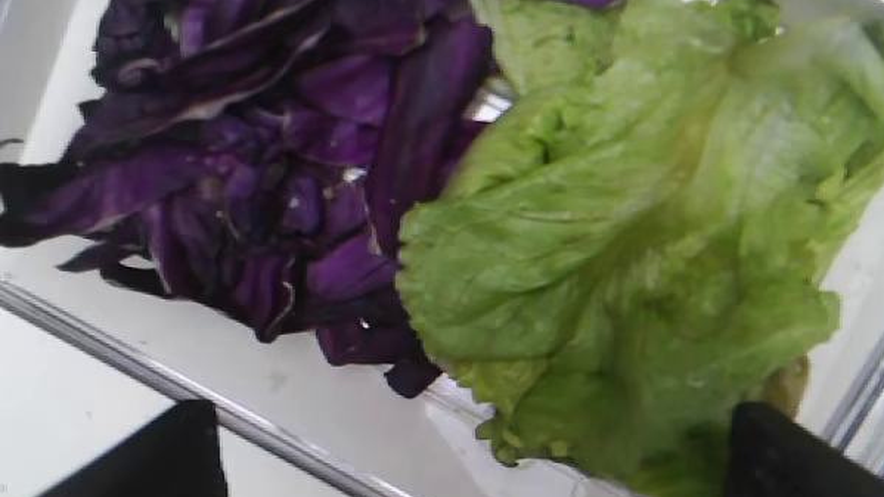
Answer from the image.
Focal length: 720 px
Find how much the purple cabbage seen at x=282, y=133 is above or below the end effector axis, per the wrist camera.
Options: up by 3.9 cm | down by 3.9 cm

up by 3.9 cm

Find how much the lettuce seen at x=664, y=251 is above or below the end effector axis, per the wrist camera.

Up by 1.7 cm

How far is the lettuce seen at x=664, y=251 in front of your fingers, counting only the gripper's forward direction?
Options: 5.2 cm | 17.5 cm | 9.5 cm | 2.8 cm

5.2 cm

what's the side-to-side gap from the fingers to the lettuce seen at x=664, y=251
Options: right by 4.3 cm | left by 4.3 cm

right by 4.3 cm

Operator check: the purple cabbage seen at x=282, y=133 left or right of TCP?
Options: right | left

left

